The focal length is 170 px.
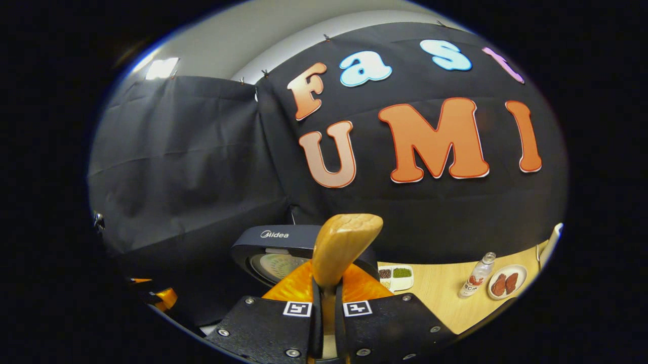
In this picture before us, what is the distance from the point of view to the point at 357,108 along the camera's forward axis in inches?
22.26

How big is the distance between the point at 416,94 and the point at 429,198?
426mm

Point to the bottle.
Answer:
(476,283)

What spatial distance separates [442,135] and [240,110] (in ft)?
3.668

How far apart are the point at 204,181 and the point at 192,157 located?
16.4cm

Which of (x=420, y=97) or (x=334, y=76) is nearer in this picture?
(x=420, y=97)

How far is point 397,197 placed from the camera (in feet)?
1.857

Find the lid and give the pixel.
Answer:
(281, 253)

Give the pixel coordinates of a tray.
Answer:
(397, 275)

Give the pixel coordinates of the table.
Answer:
[445,298]

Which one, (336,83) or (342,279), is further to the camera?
(336,83)

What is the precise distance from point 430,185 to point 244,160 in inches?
38.28

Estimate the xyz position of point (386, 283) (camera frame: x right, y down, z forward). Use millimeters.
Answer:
(212, 390, 442)

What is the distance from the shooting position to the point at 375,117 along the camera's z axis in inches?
21.09

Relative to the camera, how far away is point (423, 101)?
0.411 m

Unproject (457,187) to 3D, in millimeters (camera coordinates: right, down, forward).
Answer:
(456, 10, 421)

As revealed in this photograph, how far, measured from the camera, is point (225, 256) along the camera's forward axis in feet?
2.165

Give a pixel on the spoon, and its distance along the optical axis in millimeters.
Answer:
(344,247), 84 millimeters

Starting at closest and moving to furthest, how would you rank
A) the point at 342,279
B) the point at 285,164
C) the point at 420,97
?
1. the point at 342,279
2. the point at 420,97
3. the point at 285,164

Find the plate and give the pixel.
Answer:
[506,282]

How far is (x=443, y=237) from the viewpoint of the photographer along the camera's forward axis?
0.476 meters

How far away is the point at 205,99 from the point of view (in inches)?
25.56

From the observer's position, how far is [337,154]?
667 millimetres
